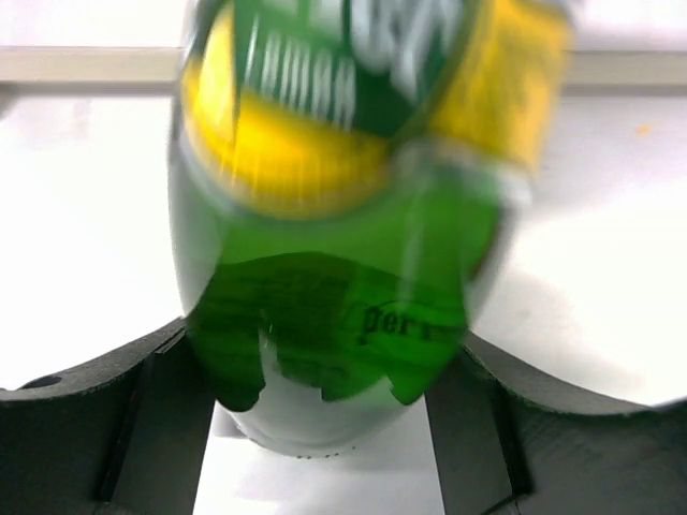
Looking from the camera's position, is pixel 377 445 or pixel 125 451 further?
pixel 377 445

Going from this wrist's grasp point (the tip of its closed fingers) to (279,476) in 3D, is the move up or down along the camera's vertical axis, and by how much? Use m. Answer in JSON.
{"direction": "down", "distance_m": 0.063}

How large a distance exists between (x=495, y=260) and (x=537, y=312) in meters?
0.03

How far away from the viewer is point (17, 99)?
161 millimetres

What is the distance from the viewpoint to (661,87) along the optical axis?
170mm

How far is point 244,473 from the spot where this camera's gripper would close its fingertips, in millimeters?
69

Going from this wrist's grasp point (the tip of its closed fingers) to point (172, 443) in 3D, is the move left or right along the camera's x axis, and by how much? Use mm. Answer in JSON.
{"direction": "left", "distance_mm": 34}

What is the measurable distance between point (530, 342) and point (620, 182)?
74 millimetres

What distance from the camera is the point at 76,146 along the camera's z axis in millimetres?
161

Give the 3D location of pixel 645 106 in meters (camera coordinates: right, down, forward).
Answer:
(0.124, -0.063, 0.169)

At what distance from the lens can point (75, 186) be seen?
16.0 cm

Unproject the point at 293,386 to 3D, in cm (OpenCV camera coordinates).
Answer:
(-1.0, 2.7, 8.9)

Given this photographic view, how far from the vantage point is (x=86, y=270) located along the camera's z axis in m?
0.16

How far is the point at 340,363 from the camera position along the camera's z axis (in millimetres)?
85

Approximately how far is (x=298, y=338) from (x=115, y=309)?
108mm

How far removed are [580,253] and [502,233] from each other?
32 mm

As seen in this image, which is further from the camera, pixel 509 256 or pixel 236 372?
pixel 509 256

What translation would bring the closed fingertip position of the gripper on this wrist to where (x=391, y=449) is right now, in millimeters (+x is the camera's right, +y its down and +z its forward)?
(24, 54, 8)

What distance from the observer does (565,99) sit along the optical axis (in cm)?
16.8

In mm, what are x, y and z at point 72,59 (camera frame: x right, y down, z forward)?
(-106, -79, 163)

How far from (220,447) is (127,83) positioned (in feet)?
0.47

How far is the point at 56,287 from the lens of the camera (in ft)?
0.52

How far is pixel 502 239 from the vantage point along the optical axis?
16.4 cm

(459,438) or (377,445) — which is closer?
(459,438)

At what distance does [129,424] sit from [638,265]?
0.599 ft
